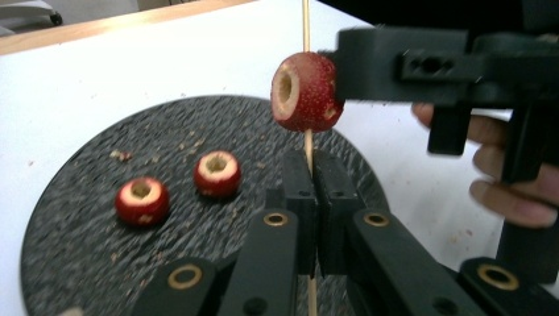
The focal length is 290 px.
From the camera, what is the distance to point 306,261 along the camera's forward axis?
7.7 centimetres

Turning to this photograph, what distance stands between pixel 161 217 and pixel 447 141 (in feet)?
0.550

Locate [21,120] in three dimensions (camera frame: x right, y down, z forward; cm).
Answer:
(-21.0, -3.0, 23.2)

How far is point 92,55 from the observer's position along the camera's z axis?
1.016ft

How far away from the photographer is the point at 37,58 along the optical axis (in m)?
0.295

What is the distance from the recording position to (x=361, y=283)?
68 mm

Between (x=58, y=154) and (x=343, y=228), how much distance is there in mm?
228

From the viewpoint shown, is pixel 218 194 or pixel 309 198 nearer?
pixel 309 198

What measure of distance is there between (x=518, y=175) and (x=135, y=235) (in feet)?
0.610

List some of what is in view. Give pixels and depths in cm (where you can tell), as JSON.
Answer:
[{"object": "round black slate plate", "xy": [79, 262], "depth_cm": 14.4}, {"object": "thin wooden skewer", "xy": [305, 23]}, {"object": "red cored fruit", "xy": [306, 92], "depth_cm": 8.4}]

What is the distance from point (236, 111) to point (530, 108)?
0.626 ft

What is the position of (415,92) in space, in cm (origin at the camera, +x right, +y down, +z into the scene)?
(4.5, -2.1, 9.3)

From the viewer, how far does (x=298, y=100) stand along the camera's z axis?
85 mm

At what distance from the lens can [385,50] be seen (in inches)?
3.51

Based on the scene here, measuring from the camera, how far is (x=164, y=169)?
199mm

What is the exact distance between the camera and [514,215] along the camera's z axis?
0.129 meters

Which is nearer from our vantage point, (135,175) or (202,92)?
(135,175)

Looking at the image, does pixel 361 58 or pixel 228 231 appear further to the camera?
pixel 228 231
